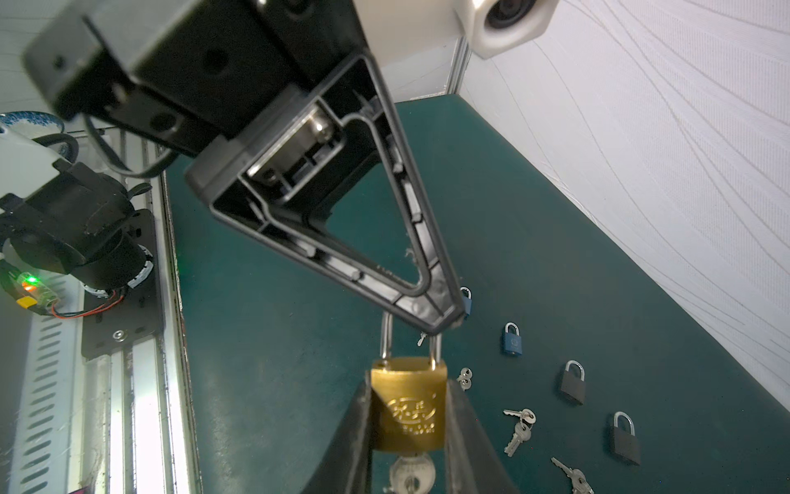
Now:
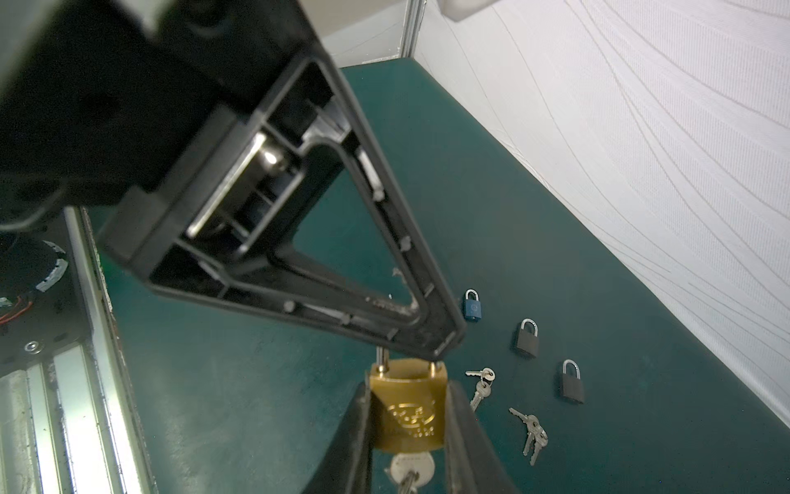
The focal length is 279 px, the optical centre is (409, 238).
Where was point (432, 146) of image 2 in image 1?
[475, 177]
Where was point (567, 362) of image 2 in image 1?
[619, 414]
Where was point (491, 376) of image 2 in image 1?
[532, 418]
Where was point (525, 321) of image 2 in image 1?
[570, 363]
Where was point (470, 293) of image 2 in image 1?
[510, 326]
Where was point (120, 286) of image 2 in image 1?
[191, 287]
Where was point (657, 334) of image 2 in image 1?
[730, 395]
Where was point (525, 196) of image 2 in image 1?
[571, 231]
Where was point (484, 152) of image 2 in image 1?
[527, 184]
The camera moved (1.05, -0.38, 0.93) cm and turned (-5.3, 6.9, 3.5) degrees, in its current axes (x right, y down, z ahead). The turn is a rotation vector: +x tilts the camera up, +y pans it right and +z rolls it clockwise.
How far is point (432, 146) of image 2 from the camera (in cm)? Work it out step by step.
Match in image 1: (475, 177)
Lens distortion: small
Without the rotation = (475, 177) rotated by (5.3, -6.9, -3.5) degrees = (437, 148)
Disparity in x = 437 − 432 = 5 px, too small to triangulate
Depth ≈ 60.0 cm
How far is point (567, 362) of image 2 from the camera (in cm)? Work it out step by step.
Match in image 1: (619, 414)
Lens distortion: small, but non-square pixels can throw off triangulation
Depth ≈ 40.3 cm
